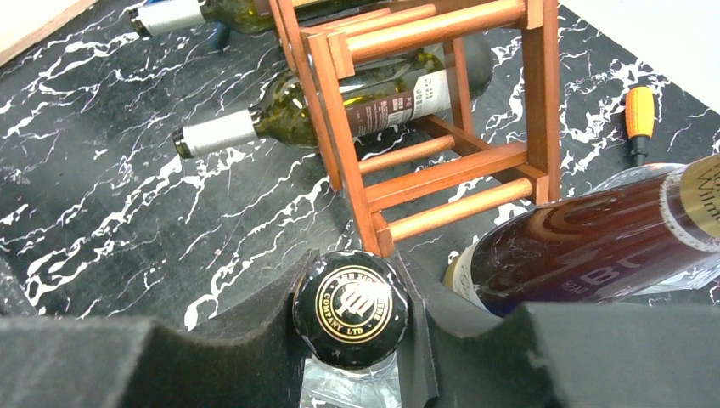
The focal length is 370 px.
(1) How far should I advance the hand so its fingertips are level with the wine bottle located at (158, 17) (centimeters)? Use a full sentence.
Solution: Measured along the approach axis, the fingertips are short of the wine bottle located at (158, 17) by 29.6 cm.
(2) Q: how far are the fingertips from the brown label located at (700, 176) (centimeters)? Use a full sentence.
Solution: From the end effector fingertips to the brown label located at (700, 176) it is 11.8 cm.
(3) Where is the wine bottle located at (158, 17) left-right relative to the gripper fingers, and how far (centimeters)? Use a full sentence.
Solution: The lateral move that lines the hand up with the wine bottle located at (158, 17) is 19.4 cm left.
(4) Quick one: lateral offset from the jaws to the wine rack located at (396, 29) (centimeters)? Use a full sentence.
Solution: The left/right displacement of the wine rack located at (396, 29) relative to the tool tip is 2.0 cm right.
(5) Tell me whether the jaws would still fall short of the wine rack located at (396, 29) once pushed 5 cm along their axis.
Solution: Yes.
